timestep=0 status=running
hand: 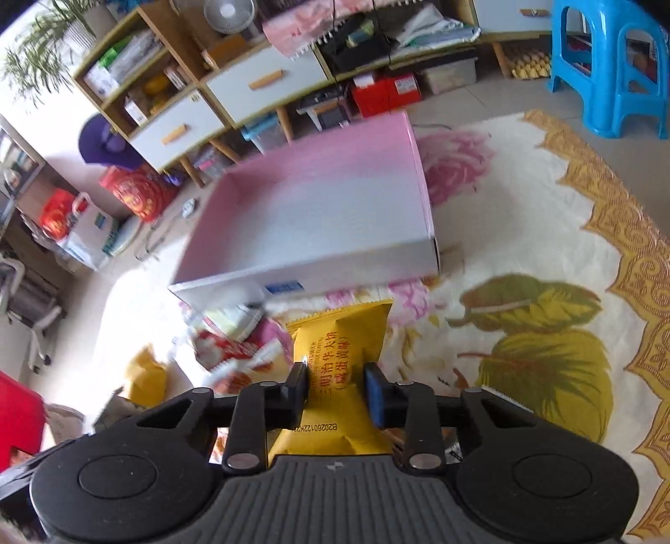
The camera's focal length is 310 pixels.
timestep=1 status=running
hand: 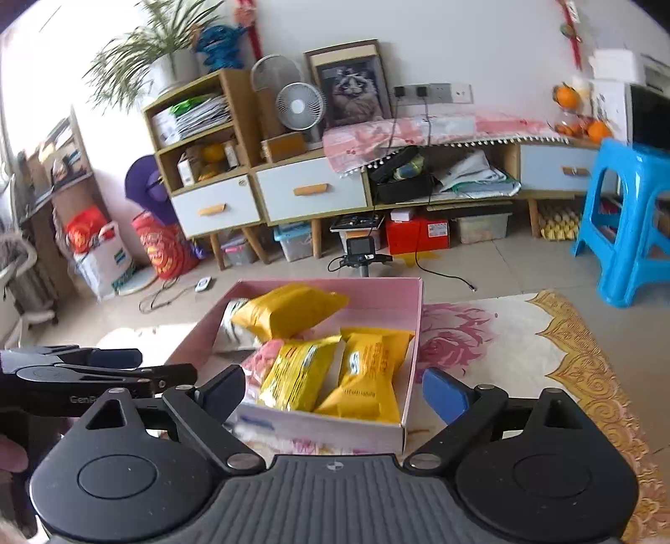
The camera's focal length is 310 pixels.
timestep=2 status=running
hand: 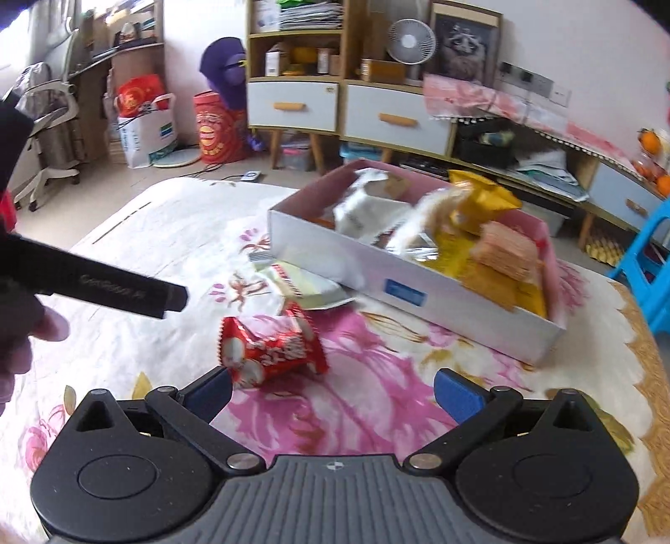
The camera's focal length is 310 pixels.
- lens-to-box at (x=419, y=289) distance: 218 mm
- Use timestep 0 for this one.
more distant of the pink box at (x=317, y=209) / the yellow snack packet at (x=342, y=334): The pink box
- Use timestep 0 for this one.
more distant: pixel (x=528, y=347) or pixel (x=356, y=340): Pixel (x=528, y=347)
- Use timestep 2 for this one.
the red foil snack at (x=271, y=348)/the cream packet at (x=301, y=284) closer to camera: The red foil snack
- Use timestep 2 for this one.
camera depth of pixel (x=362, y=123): 947 mm
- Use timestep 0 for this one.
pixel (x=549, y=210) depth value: 216 mm
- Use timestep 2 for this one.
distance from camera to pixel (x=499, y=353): 217 mm
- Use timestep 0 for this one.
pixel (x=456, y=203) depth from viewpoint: 259 mm
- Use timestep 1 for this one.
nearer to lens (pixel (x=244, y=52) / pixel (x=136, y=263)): Pixel (x=244, y=52)
